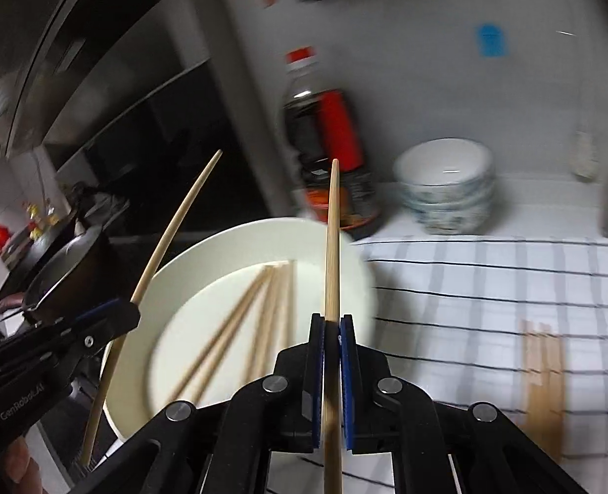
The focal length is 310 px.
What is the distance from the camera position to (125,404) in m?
0.237

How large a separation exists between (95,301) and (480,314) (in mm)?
468

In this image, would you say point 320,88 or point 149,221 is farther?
point 149,221

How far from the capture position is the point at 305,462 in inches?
7.89

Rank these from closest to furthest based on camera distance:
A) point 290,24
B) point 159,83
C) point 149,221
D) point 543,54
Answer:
point 543,54, point 290,24, point 159,83, point 149,221

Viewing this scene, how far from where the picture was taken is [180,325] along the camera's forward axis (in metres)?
0.352

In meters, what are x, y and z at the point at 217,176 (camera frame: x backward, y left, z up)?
(-0.474, 0.141, 0.115)

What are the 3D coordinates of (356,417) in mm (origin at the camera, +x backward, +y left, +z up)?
(-69, -13, -44)

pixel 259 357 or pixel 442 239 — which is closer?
pixel 259 357

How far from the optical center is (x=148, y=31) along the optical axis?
1.105 feet

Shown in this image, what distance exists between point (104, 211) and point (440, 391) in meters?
1.312

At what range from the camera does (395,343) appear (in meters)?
0.267

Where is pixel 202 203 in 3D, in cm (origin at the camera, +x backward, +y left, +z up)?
(-53.5, 18.7, 8.0)

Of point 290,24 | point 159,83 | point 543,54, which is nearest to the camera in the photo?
point 543,54

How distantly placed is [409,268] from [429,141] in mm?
191

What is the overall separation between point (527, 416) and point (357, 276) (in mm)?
185

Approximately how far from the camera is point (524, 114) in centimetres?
29.1

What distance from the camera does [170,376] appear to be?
28.9 centimetres

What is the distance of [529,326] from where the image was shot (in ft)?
0.722

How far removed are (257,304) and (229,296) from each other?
0.051 meters

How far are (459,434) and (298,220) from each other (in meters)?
0.294

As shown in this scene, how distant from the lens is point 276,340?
28.5 centimetres

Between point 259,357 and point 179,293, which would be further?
point 179,293
